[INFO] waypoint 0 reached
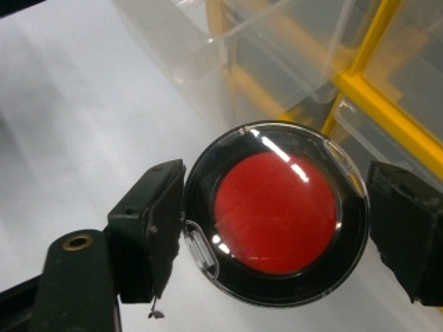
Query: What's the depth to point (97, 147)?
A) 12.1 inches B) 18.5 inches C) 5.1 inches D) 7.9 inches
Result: A) 12.1 inches
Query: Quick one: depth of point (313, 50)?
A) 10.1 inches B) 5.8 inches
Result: B) 5.8 inches
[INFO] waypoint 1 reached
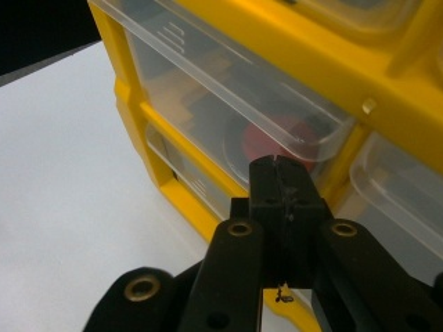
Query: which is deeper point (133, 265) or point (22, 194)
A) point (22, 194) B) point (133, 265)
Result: A) point (22, 194)
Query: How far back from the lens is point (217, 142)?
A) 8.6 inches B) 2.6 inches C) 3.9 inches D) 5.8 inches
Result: D) 5.8 inches
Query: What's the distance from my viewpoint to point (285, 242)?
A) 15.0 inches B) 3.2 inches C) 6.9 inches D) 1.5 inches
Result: B) 3.2 inches
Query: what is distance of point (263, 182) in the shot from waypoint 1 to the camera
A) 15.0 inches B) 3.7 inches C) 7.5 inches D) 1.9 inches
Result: B) 3.7 inches
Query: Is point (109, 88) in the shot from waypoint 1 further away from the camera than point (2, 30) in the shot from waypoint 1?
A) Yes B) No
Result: B) No
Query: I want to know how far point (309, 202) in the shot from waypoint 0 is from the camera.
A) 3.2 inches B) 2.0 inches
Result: A) 3.2 inches
